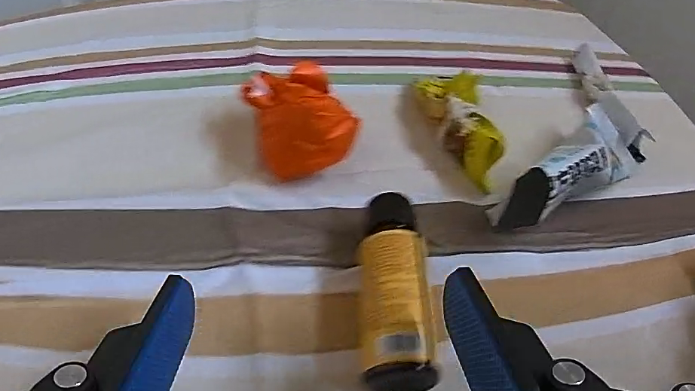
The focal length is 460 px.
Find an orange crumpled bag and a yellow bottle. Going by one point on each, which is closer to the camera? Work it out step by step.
Orange crumpled bag: pixel (303, 130), depth ≈ 18.4 cm
Yellow bottle: pixel (394, 307), depth ≈ 13.3 cm
Comparison: 13.3 < 18.4
Closer to the camera: yellow bottle
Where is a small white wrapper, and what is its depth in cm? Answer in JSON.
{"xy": [590, 67], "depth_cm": 26.3}
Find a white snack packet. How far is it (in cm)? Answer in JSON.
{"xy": [568, 179], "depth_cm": 15.8}
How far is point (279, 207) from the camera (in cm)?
18.9
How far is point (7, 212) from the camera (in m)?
0.18
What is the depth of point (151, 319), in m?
0.10
